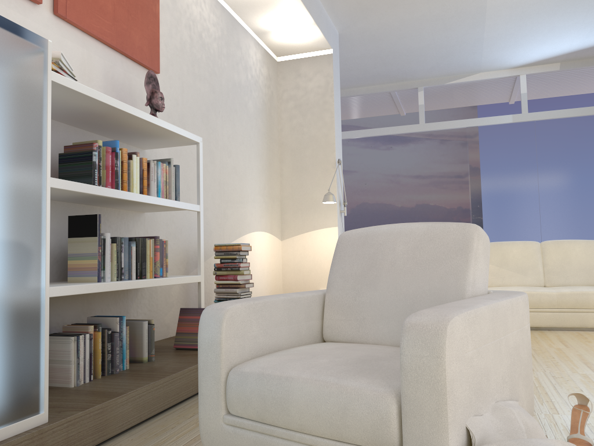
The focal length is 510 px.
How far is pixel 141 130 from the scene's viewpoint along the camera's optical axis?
3107mm

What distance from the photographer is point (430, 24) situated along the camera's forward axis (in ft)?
21.0

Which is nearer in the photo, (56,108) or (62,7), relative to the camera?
(56,108)

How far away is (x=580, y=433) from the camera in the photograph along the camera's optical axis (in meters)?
2.00

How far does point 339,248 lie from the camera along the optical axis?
2.24 m

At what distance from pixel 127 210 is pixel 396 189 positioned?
11.2m

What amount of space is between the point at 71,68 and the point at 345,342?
1.86 metres

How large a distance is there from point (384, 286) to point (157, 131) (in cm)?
182

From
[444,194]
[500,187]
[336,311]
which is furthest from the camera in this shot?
[444,194]

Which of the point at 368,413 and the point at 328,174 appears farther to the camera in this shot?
the point at 328,174

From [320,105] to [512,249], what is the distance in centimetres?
273

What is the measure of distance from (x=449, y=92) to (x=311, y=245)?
14.3ft

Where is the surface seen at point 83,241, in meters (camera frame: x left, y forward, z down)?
(1.07, 2.58, 0.09)

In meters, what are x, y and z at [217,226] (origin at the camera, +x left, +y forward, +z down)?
(0.72, 4.66, 0.03)

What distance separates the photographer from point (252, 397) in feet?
5.34

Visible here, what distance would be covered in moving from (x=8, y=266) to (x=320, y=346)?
44.0 inches

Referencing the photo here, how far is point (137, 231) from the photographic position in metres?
3.51

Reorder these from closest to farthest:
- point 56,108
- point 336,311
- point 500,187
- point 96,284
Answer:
point 336,311 → point 96,284 → point 56,108 → point 500,187

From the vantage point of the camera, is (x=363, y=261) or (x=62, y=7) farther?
(x=62, y=7)

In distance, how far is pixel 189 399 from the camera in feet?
8.89

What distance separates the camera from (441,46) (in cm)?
707

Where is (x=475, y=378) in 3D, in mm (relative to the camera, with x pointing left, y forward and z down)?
(-483, 1393, 422)

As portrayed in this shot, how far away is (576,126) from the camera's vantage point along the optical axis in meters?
7.68
